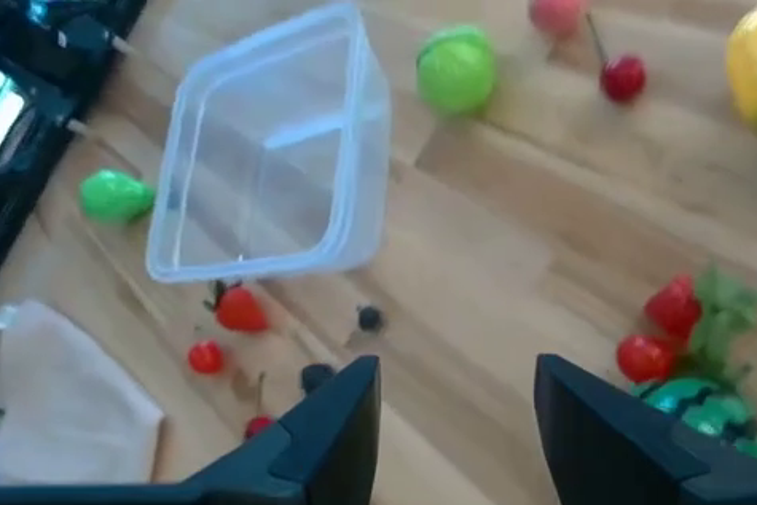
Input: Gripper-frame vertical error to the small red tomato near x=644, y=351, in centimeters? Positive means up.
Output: -5.3
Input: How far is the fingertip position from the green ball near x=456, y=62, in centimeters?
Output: 24.2
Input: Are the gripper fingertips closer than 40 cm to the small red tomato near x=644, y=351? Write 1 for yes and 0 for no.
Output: 1
